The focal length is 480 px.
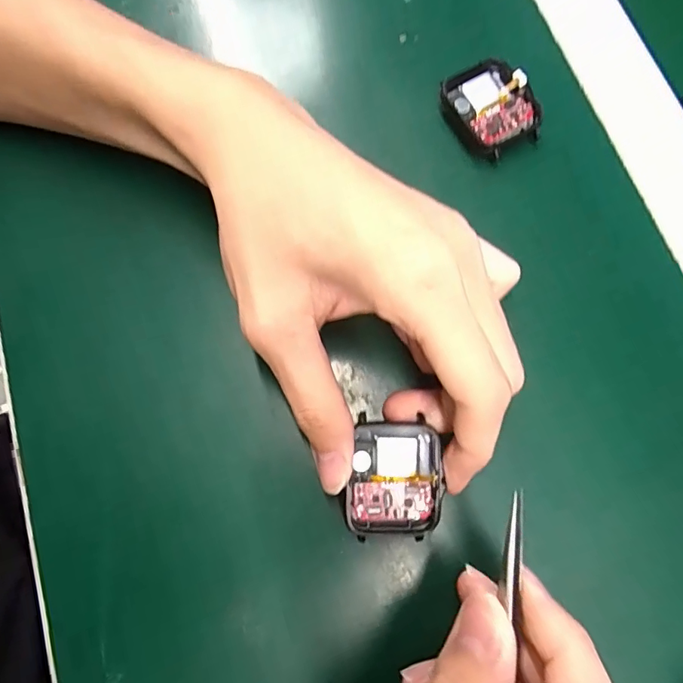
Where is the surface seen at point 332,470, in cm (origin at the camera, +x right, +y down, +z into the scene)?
(-0.3, 4.8, 17.7)

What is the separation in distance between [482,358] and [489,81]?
156 millimetres

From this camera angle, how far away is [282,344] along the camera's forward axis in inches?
6.54

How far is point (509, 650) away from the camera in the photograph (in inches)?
5.36

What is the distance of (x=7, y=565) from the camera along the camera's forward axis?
1.077 feet

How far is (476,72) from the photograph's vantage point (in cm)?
23.0

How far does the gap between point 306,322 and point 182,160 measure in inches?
3.34

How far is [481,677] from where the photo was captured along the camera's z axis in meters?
0.132

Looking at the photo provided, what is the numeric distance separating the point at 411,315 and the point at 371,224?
0.101 ft

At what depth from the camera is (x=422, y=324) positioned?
0.148m

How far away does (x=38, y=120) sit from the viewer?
0.215m

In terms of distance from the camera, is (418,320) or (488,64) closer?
(418,320)

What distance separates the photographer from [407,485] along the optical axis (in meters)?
0.187

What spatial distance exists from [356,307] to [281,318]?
0.084ft

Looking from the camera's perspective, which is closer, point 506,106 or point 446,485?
point 446,485

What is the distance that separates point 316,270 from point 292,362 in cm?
3.4

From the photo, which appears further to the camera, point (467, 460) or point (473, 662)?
point (467, 460)

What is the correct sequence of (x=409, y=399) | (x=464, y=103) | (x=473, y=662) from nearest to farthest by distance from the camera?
(x=473, y=662) → (x=409, y=399) → (x=464, y=103)

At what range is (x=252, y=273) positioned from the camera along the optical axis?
16.5 centimetres

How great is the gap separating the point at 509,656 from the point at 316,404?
9.4cm

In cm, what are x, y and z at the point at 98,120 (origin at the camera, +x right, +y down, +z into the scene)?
(-9.9, -9.0, 19.6)

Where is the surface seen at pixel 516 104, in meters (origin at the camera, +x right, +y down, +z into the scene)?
(0.083, -0.113, 0.228)

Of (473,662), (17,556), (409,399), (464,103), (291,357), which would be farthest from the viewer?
(17,556)
